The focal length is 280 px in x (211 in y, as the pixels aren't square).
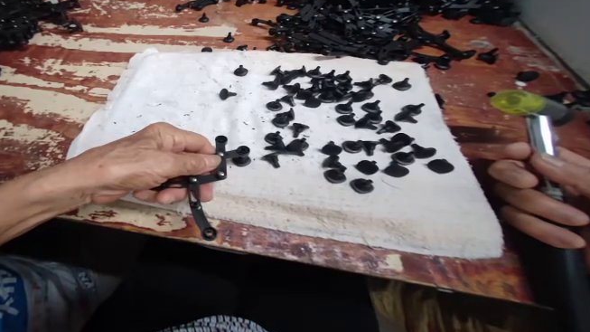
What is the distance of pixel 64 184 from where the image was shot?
0.141 m

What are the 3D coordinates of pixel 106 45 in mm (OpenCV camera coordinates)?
(-258, -223, 312)

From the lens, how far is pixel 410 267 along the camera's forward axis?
0.283 m

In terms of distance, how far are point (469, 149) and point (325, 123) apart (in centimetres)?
14.0

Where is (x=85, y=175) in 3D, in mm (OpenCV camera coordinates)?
(-120, 13, 144)

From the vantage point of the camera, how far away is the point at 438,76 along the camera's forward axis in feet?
1.349

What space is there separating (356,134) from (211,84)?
16.2 cm

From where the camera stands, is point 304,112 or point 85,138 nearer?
point 85,138

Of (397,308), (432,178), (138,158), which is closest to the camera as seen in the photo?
(138,158)

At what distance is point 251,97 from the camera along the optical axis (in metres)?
0.302

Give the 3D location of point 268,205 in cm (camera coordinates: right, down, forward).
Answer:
(-2.3, 4.3, 25.8)

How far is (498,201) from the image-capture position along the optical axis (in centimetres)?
31.3

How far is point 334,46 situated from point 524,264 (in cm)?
30.3

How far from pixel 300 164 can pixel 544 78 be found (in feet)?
1.143

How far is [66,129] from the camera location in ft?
0.805

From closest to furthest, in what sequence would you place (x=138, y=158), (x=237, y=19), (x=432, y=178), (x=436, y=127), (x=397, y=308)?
(x=138, y=158)
(x=432, y=178)
(x=436, y=127)
(x=237, y=19)
(x=397, y=308)

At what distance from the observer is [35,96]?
24.8cm

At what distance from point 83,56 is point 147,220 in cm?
31.0

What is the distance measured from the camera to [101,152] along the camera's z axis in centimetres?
15.4

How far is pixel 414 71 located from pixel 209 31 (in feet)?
0.888

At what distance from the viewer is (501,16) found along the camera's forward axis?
0.499 metres

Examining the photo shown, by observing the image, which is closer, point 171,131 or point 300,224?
point 171,131

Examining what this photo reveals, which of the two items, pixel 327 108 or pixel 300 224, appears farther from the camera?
pixel 327 108
